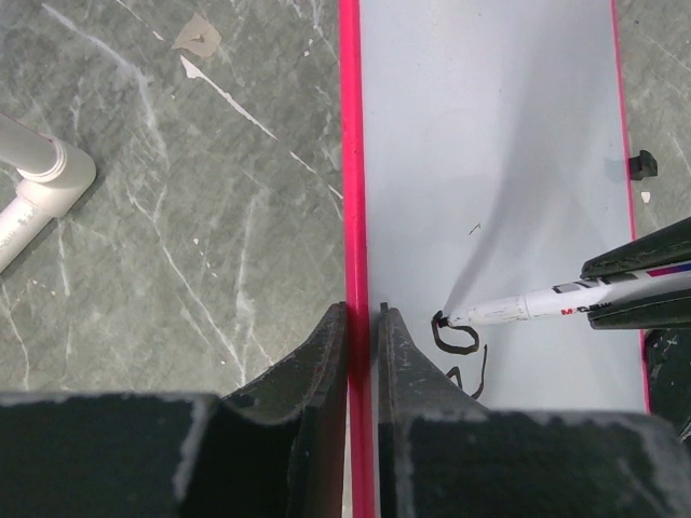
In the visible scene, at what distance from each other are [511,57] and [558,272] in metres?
0.113

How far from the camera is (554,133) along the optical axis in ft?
0.827

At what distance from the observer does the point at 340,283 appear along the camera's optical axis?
365mm

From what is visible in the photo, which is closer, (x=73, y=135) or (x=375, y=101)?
(x=375, y=101)

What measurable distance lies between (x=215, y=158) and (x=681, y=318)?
0.334m

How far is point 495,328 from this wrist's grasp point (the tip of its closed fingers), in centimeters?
7.3

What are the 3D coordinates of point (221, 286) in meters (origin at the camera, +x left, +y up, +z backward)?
(0.093, -0.021, -0.366)

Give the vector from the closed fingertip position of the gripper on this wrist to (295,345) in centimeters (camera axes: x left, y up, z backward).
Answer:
(4.6, -4.8, -21.3)

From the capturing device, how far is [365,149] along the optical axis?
157 mm

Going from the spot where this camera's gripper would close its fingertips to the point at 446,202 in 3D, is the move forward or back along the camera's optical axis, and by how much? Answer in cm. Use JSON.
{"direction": "forward", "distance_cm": 3.4}

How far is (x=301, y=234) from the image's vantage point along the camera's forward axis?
36.8 cm

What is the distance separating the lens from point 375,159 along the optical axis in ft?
0.523

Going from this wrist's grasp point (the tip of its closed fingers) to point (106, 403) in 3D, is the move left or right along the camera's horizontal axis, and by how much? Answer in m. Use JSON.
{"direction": "left", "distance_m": 0.026}

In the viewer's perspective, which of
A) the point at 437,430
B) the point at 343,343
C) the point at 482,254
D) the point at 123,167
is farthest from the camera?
the point at 123,167

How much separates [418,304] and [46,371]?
1.056 ft

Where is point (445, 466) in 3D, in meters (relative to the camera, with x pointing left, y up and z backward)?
(-0.007, -0.014, -0.031)

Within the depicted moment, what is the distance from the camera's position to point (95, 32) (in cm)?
38.2

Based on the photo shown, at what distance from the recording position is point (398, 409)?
70 millimetres

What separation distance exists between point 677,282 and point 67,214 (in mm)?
395

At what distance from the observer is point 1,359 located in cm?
36.4

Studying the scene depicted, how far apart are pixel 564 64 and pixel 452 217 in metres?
0.161

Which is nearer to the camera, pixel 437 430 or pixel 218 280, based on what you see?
pixel 437 430

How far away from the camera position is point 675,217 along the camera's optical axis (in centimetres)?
36.7

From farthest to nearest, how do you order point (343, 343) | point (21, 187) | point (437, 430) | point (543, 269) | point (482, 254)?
point (21, 187) → point (543, 269) → point (482, 254) → point (343, 343) → point (437, 430)

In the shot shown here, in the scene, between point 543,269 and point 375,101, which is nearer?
point 375,101

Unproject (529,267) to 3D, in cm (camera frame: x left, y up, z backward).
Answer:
(-8.9, -0.4, -21.8)

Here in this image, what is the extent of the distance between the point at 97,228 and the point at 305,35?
0.221 m
